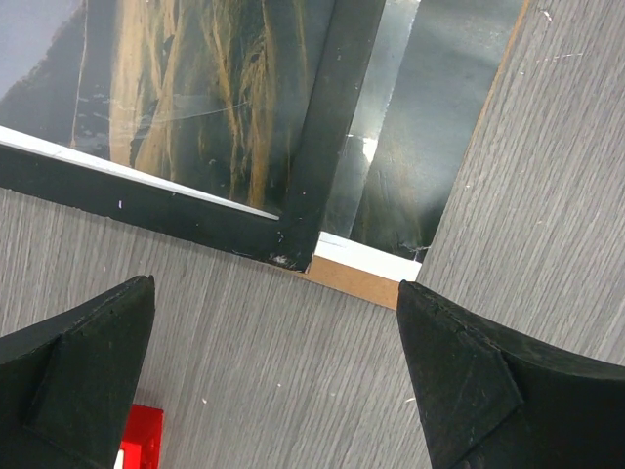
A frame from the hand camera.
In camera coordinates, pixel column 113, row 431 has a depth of 110 millimeters.
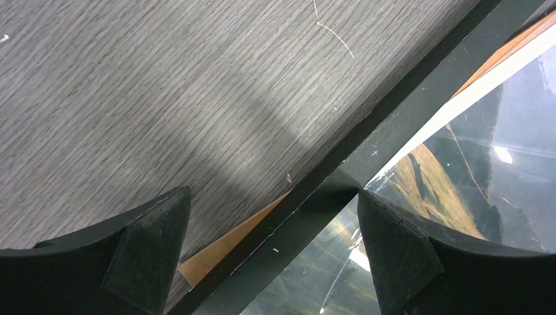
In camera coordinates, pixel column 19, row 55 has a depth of 119 millimeters.
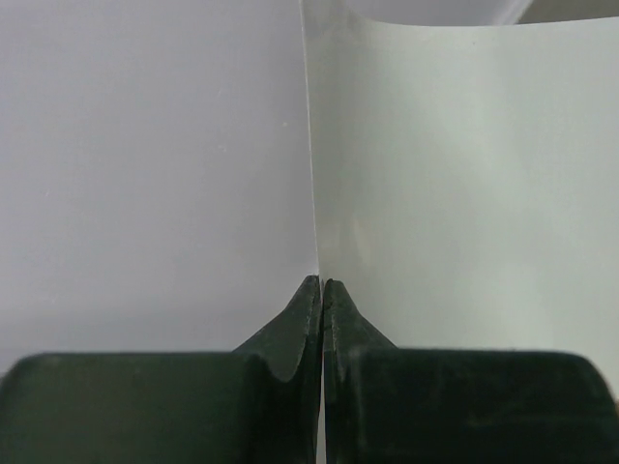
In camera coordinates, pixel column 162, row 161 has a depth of 526 millimeters.
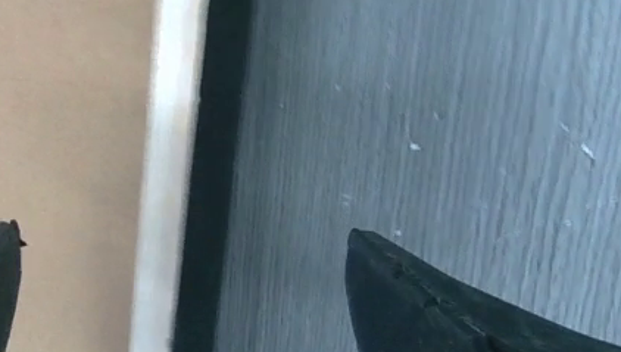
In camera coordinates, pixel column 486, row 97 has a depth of 240 millimeters.
